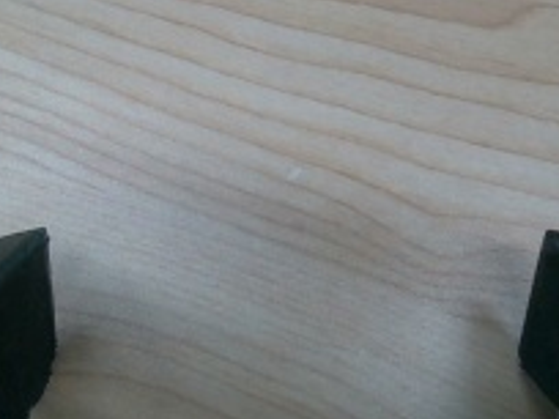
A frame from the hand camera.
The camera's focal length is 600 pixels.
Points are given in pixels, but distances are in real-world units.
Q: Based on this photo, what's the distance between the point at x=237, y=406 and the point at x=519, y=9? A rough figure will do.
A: roughly 113 mm
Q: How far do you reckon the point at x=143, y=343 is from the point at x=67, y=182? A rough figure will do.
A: roughly 38 mm
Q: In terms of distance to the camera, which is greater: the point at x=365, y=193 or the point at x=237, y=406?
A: the point at x=365, y=193
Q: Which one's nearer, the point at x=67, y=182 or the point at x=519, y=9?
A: the point at x=67, y=182
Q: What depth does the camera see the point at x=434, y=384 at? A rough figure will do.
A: roughly 101 mm
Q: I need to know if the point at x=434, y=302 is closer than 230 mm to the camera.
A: yep
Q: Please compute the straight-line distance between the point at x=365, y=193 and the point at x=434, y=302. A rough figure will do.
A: roughly 25 mm
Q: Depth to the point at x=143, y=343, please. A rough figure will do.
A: roughly 101 mm
